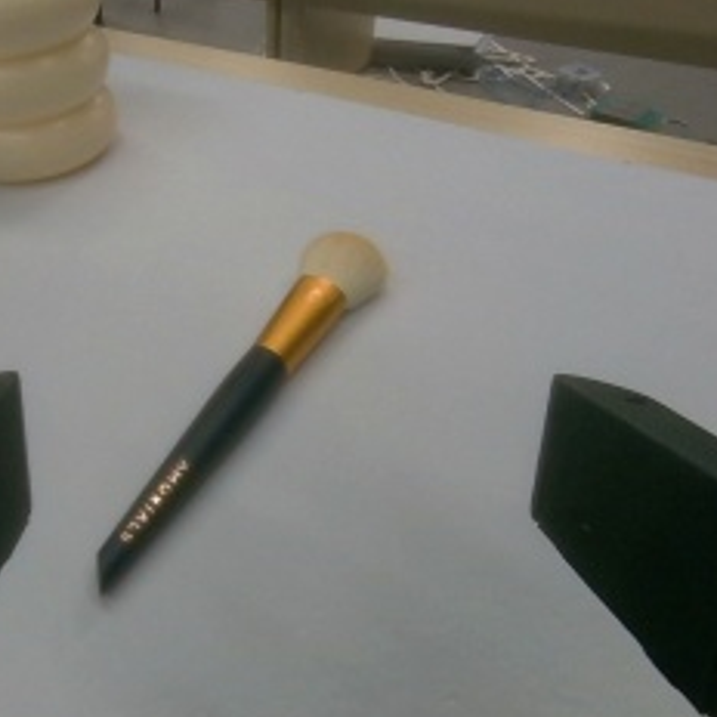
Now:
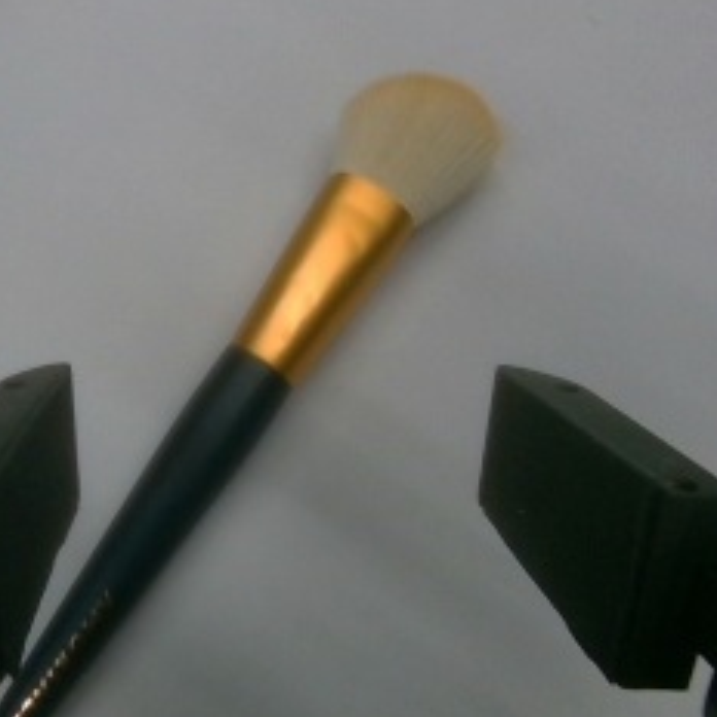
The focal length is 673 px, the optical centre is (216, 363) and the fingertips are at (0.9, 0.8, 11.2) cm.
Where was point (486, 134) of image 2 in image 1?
[381, 266]
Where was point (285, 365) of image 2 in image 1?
[285, 359]
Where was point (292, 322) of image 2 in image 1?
[287, 337]
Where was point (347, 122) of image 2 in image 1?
[307, 252]
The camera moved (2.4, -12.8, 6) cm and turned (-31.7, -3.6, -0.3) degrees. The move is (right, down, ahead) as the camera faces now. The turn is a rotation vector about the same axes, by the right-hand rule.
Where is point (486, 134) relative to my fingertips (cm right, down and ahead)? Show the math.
In image 1: (381, 266)
Lens distortion: small
Without the rotation = (381, 266) rotated by (31.7, 3.6, 0.3) degrees = (486, -206)
Disparity in y = -206 - 134 = -340 px
Pixels from centre = -206 - 363 = -569 px
Depth = (focal length × move down - pixels from centre × move ahead) / disparity = (673 × (-12.8) - (-569) × 6) / (-340) = (-8614.4 - (-3414)) / (-340) = -5200.4 / (-340) = 15.3 cm
Right of the camera = (x - centre x) × depth / focal length = (486 - 216) × 15.3 / 673 = 6.1 cm
Down from the camera = (y - centre y) × depth / focal length = (134 - 363) × 15.3 / 673 = -5.2 cm
From the fingertips = (right, down, depth) - fingertips = (6.1, -5.2, 15.3) - (0.9, 0.8, 11.2) = (5.2, -6.0, 4.1) cm
Is that point where the fingertips would close? no
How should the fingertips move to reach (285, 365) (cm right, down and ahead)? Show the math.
In image 1: (285, 359)
Lens distortion: small
Without the rotation = (285, 359) rotated by (31.7, 3.6, 0.3) degrees = (347, -60)
Disparity in y = -60 - 365 = -425 px
Pixels from centre = -60 - 363 = -423 px
Depth = (focal length × move down - pixels from centre × move ahead) / disparity = (673 × (-12.8) - (-423) × 6) / (-425) = (-8614.4 - (-2538)) / (-425) = -6076.4 / (-425) = 14.3 cm
Right of the camera = (x - centre x) × depth / focal length = (285 - 216) × 14.3 / 673 = 1.5 cm
Down from the camera = (y - centre y) × depth / focal length = (365 - 363) × 14.3 / 673 = 0.0 cm
From the fingertips = (right, down, depth) - fingertips = (1.5, 0.0, 14.3) - (0.9, 0.8, 11.2) = (0.6, -0.8, 3.1) cm
Is that point where the fingertips would close? no
